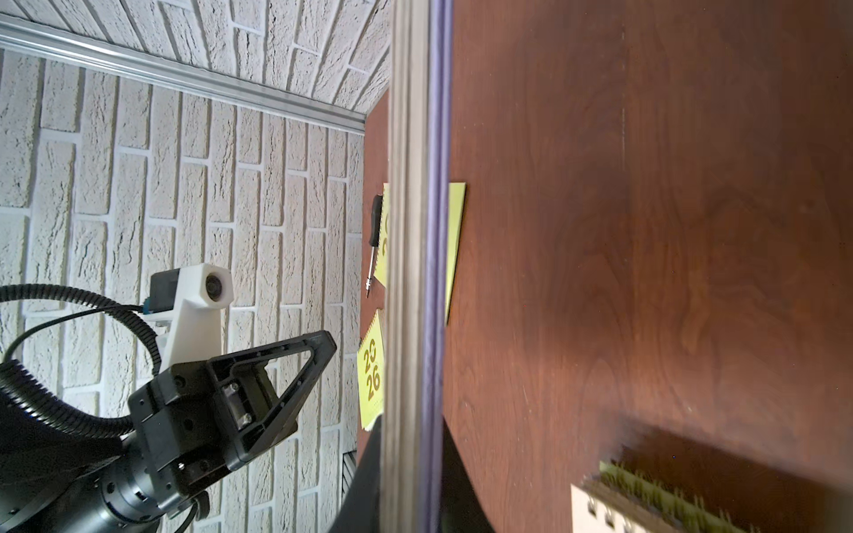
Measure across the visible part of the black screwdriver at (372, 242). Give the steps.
Physical size ≈ 18.0 cm
Opposite edges: (368, 296), (377, 194)
Apparent size = sqrt((377 - 368)^2 + (296 - 194)^2) = 102 px
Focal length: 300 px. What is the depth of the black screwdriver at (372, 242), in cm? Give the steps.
Distance = focal length * physical size / apparent size = 300 * 18.0 / 102 = 52.9 cm
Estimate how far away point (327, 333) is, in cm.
23.9
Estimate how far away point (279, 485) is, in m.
0.63
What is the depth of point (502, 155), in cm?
26.9
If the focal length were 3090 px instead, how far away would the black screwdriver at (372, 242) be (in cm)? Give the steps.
Distance = focal length * physical size / apparent size = 3090 * 18.0 / 102 = 545.3 cm
